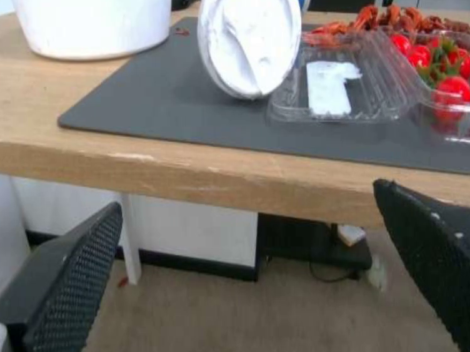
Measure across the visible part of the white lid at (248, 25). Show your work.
Physical size ≈ 8.5 cm
Opposite edges: (198, 19), (301, 33)
Size in pixels = √((301 − 198)² + (33 − 19)²) = 104 px
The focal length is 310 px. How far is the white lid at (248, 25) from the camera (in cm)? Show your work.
Distance from the camera = focal length × physical size / size in pixels = 310 × 8.5 / 104 = 25.3 cm
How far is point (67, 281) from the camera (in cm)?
8.1
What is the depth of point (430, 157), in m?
0.21
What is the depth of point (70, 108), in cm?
26.7
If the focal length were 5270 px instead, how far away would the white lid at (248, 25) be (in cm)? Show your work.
Distance from the camera = focal length × physical size / size in pixels = 5270 × 8.5 / 104 = 430.7 cm
